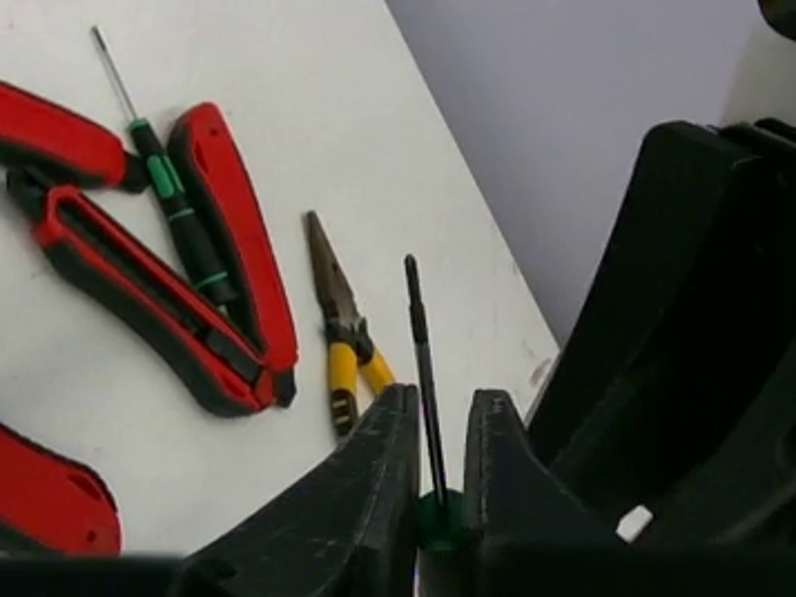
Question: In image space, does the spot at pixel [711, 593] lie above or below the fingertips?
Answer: Below.

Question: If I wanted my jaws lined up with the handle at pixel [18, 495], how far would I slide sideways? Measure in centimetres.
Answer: Left 15.6 centimetres.

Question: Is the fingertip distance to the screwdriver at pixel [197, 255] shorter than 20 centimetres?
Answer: Nope.

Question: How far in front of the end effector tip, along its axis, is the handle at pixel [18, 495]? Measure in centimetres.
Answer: 6.1 centimetres.

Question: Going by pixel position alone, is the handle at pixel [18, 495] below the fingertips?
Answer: Yep.

